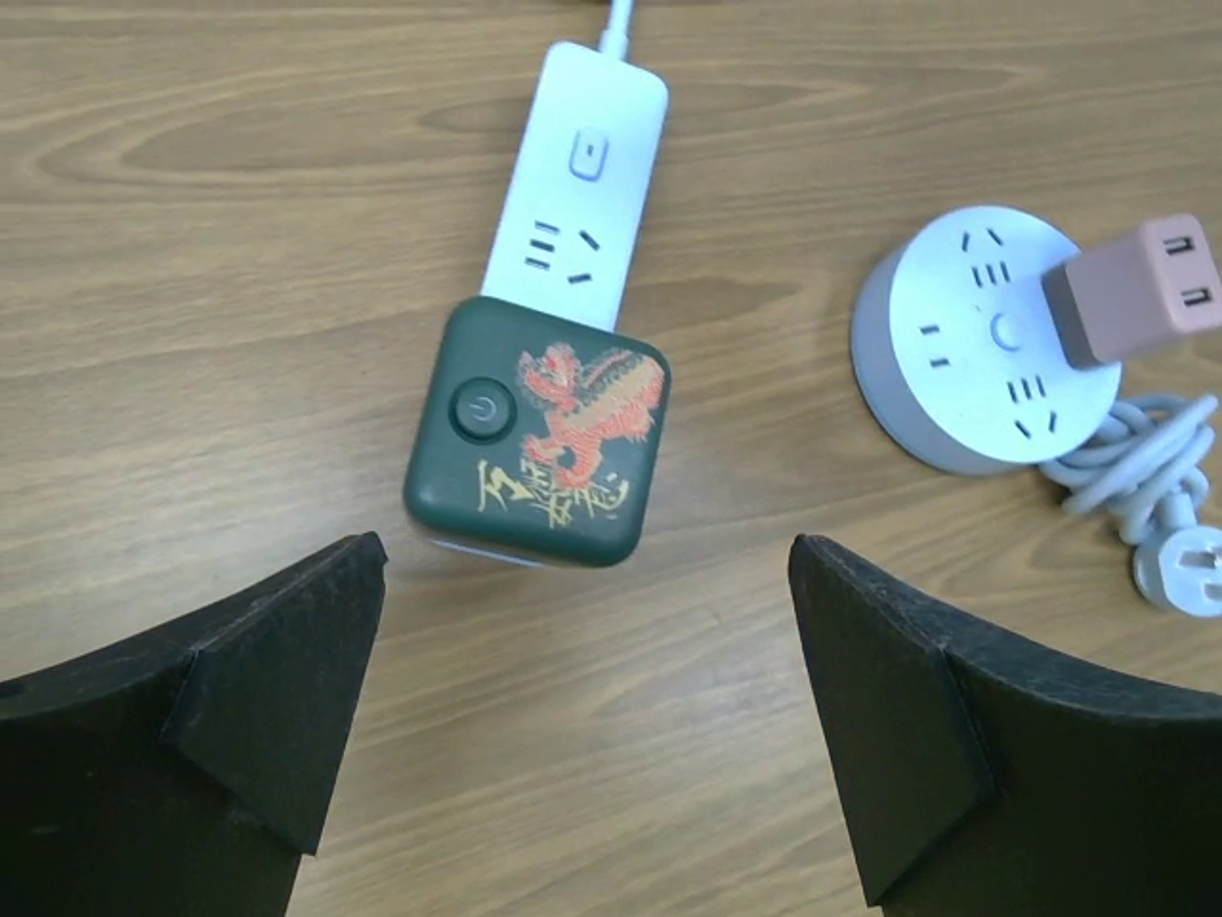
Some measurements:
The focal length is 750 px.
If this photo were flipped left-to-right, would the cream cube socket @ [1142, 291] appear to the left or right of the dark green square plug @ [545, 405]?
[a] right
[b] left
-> [b]
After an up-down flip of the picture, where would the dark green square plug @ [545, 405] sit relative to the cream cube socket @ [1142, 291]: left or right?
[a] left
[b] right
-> [a]
